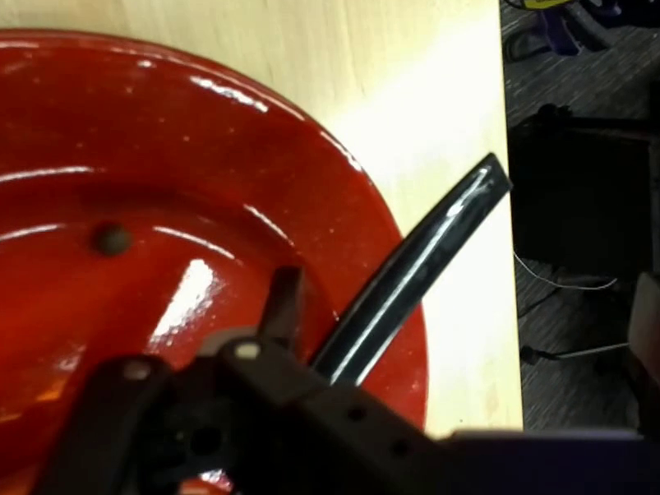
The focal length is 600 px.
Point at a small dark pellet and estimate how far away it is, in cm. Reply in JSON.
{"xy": [111, 239], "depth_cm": 16.9}
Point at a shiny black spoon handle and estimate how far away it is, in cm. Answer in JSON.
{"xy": [411, 282], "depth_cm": 16.1}
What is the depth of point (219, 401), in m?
0.11
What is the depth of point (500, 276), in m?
0.31
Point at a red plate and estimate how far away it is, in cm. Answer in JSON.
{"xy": [82, 119], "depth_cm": 14.5}
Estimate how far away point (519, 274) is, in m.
2.20
